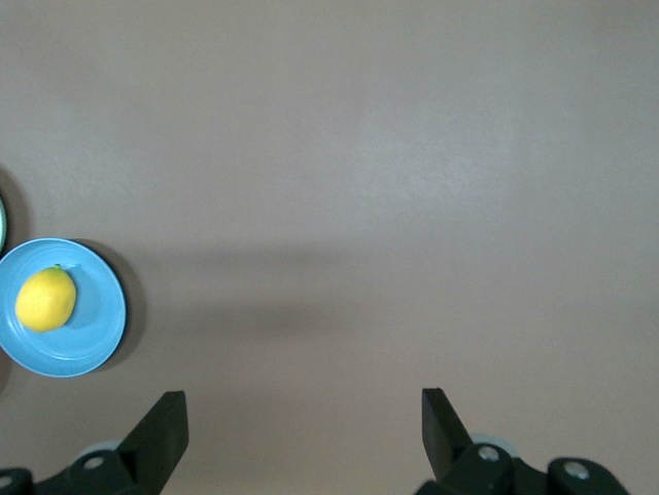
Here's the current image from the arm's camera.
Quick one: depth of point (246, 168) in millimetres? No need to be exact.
540 mm
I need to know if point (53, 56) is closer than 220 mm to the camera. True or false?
false
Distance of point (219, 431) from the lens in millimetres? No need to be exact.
586 mm
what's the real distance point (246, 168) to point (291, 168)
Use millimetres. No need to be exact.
62 mm
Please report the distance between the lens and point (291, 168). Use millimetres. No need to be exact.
537 mm
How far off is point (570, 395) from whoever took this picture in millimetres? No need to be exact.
552 mm
